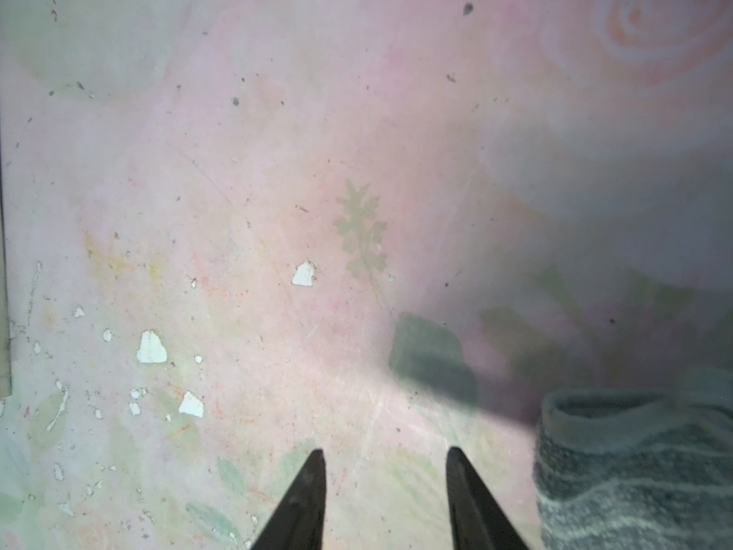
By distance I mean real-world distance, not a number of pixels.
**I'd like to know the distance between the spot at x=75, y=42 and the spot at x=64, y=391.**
About 0.181 metres.

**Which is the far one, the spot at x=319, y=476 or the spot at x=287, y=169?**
The spot at x=287, y=169.

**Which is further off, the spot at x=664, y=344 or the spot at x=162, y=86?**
The spot at x=162, y=86.

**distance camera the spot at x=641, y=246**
About 0.096 metres.

